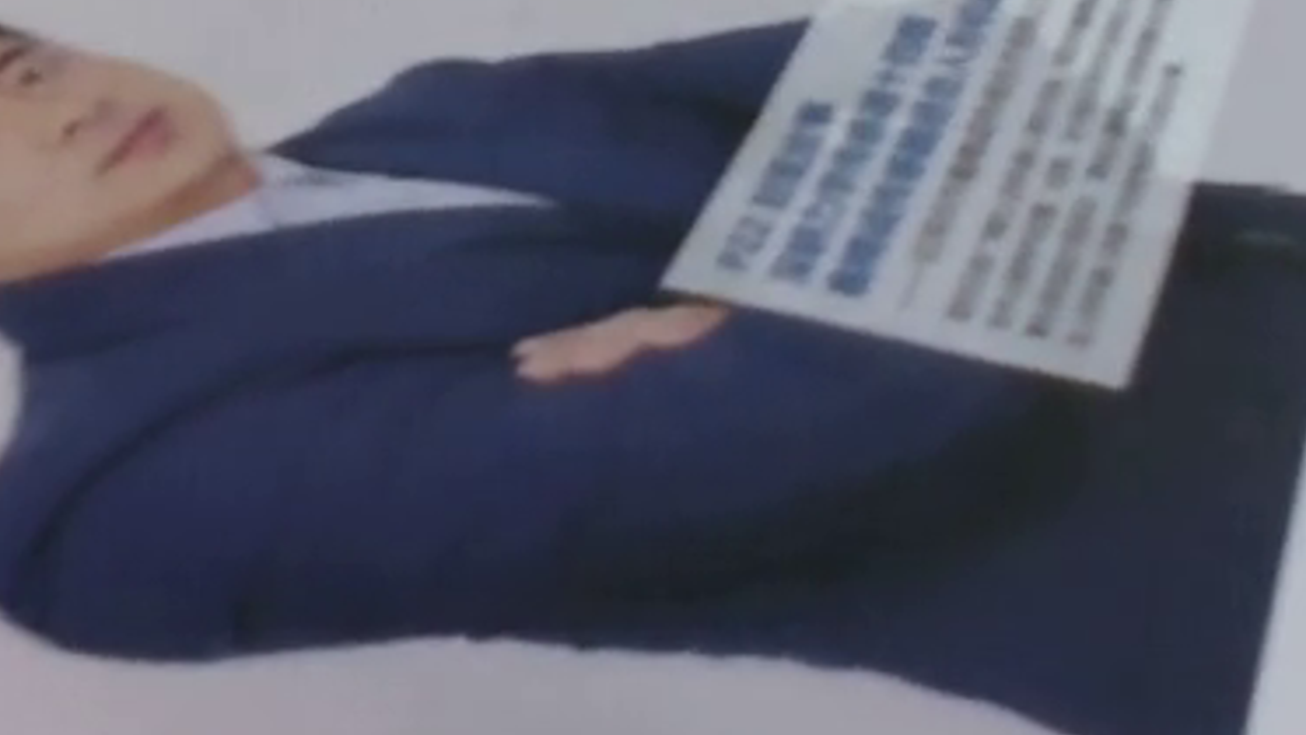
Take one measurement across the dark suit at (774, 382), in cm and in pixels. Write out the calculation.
Real span ≈ 13.1 cm
Edge pixels: (13, 287), (1295, 447)
Span in pixels = √((1295 - 13)² + (447 - 287)²) = 1292 px
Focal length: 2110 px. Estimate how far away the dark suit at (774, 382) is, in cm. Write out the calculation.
Distance = focal length · real span / span in pixels = 2110 · 13.1 / 1292 = 21.4 cm
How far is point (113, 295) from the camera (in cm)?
21.9
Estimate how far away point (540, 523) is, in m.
0.196
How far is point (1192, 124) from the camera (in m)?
0.241
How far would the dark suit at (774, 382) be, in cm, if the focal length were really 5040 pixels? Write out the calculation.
Distance = focal length · real span / span in pixels = 5040 · 13.1 / 1292 = 51.1 cm
